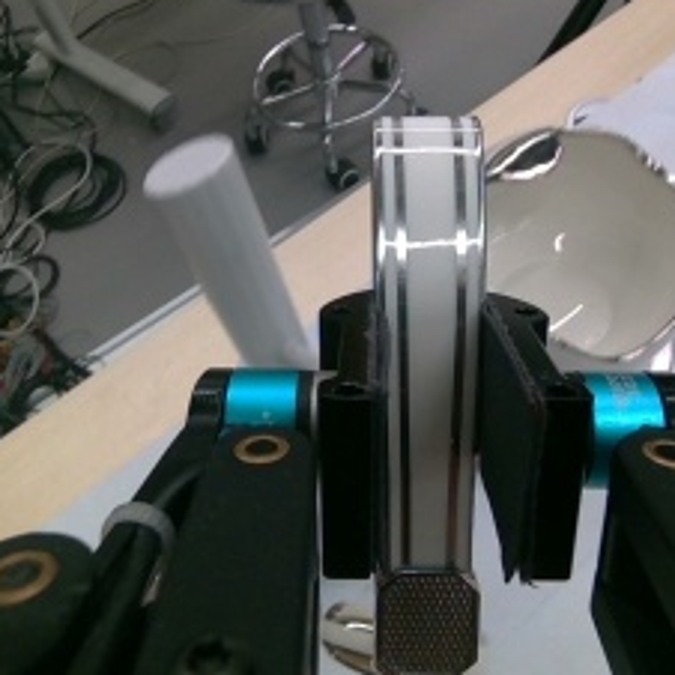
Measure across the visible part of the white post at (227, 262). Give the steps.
Physical span ≈ 1.8 cm
Edge pixels: (196, 275), (271, 245)
Apparent span = sqrt((271 - 196)^2 + (275 - 245)^2) = 81 px
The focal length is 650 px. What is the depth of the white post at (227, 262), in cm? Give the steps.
Distance = focal length * physical span / apparent span = 650 * 1.8 / 81 = 14.4 cm
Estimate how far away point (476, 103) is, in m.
1.464
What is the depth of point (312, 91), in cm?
137.9
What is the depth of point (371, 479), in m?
0.082
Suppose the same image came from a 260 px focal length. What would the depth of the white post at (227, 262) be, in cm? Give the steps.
Distance = focal length * physical span / apparent span = 260 * 1.8 / 81 = 5.8 cm
